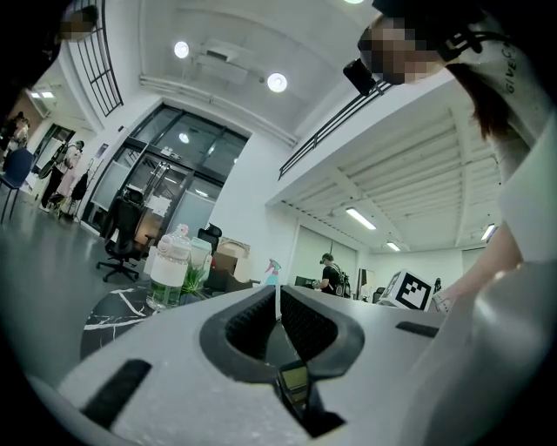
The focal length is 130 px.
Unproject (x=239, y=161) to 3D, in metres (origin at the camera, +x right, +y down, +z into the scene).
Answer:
(-1.079, -1.675, 3.341)

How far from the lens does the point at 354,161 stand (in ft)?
5.956

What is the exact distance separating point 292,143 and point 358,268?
214.90 inches

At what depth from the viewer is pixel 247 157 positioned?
345.6 centimetres

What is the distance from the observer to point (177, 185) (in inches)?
109.29

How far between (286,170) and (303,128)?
162.1 centimetres

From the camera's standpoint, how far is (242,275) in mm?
446

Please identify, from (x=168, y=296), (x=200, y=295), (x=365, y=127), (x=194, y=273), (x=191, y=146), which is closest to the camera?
(x=168, y=296)

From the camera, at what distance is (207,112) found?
3.012 m

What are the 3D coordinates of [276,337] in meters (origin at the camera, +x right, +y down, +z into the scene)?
(-0.007, 0.282, 0.262)

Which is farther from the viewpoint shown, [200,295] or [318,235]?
[318,235]

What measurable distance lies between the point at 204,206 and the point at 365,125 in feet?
11.451

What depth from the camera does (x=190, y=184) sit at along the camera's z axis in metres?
2.936

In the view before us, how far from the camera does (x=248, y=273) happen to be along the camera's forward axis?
0.464 metres

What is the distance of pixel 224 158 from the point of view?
3.400 meters

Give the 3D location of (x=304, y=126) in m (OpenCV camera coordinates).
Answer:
(0.767, -2.934, 3.467)

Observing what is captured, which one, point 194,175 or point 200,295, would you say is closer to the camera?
point 200,295

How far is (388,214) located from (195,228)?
4794 millimetres

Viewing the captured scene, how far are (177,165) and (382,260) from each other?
26.311 feet

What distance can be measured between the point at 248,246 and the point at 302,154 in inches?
101.24

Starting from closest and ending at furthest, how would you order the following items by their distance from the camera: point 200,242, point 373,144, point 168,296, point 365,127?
1. point 168,296
2. point 200,242
3. point 365,127
4. point 373,144

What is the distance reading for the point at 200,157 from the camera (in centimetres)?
308.4
